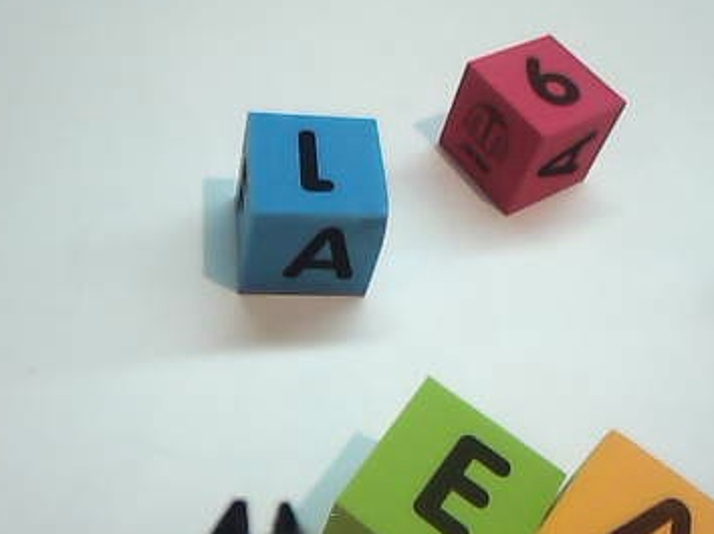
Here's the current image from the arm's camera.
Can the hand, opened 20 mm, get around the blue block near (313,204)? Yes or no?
no
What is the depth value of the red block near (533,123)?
The estimated depth of the red block near (533,123) from the camera is 37.2 cm.
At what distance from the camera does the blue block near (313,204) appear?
From the lens, the blue block near (313,204) is about 32.2 cm away.
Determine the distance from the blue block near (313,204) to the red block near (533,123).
The estimated distance from the red block near (533,123) to the blue block near (313,204) is 10.5 cm.
